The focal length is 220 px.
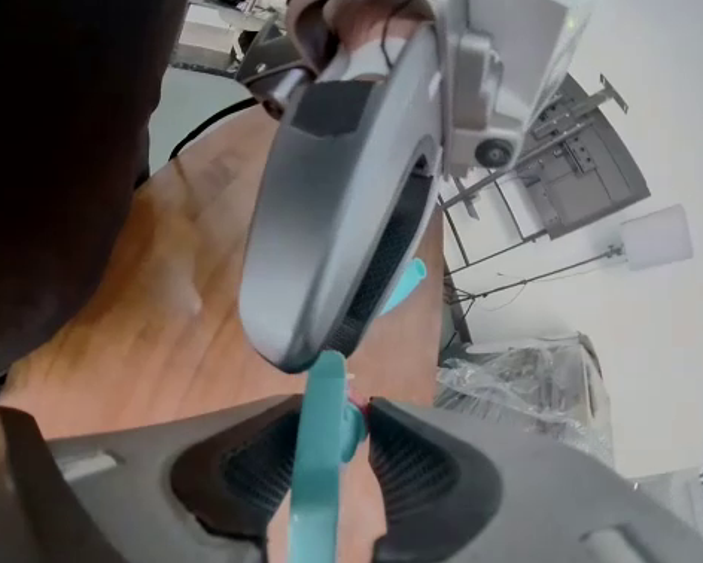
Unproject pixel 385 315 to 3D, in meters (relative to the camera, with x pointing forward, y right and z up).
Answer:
(0.393, 0.059, -0.059)

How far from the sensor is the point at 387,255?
0.129 m

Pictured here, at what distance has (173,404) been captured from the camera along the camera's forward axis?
17.7 cm

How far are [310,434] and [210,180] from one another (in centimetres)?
34.1

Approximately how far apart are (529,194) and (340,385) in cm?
156.2

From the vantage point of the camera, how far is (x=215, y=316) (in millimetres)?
233

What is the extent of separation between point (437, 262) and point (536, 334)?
1320mm

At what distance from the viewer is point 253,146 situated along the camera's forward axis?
1.094ft

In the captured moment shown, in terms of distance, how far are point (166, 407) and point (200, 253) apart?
179 millimetres

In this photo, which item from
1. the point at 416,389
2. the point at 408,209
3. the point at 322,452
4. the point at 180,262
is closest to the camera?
the point at 322,452

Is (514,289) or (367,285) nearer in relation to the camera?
(367,285)

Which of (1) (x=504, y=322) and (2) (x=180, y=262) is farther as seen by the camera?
(1) (x=504, y=322)

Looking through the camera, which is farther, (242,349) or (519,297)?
(519,297)

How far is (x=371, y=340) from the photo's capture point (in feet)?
1.172

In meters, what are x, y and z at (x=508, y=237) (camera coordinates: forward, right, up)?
(1.341, 1.052, 0.295)

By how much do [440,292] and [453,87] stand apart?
503mm

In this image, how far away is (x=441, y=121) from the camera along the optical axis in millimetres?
89

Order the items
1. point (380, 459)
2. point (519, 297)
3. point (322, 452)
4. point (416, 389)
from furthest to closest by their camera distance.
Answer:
point (519, 297) → point (416, 389) → point (380, 459) → point (322, 452)

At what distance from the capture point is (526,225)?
122.8 centimetres

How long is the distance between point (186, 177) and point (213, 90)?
1.724 m

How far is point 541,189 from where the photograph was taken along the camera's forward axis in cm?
103.8

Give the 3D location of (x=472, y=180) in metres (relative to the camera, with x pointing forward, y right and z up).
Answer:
(1.424, 0.859, 0.707)

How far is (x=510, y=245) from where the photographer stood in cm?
134.1
